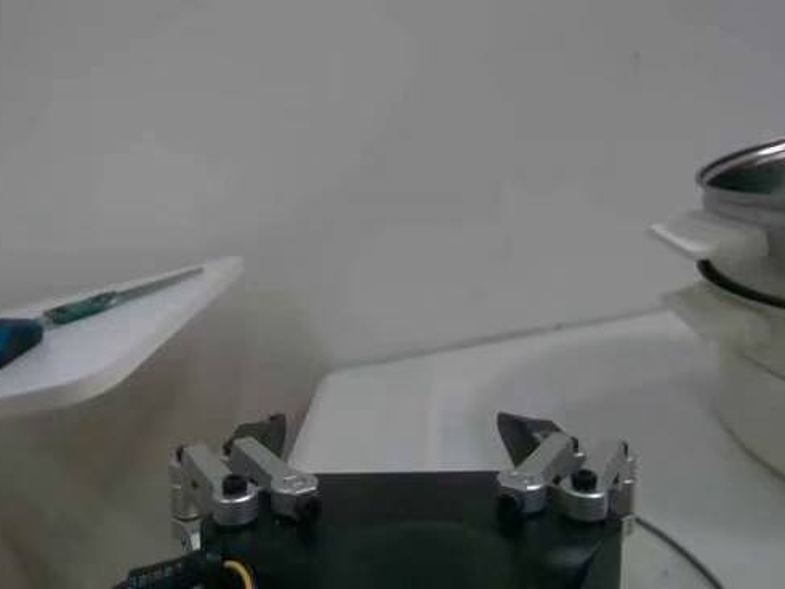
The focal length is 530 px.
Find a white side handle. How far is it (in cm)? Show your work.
Location: (700, 234)
Edge pixels: (652, 234), (764, 234)
Apparent size = 764 − 652 = 112 px
Physical size ≈ 7.4 cm
Distance from the camera = focal length × physical size / apparent size = 530 × 7.4 / 112 = 35.0 cm
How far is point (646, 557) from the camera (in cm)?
35.4
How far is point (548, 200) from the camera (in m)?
0.672
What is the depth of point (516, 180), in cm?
66.6
